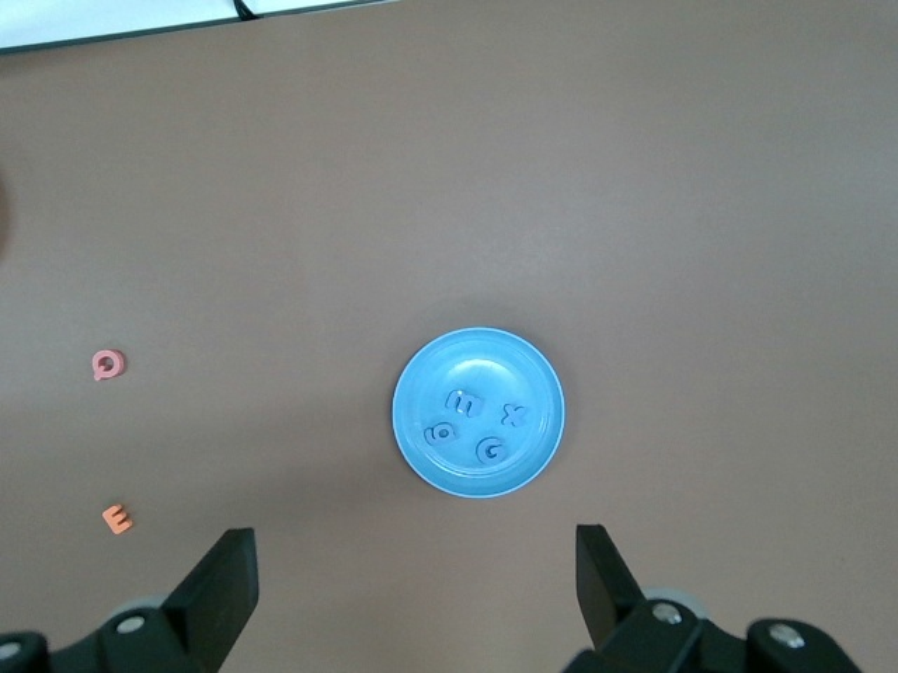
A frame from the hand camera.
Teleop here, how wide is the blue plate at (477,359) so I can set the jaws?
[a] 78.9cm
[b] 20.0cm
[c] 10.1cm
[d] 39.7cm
[b] 20.0cm
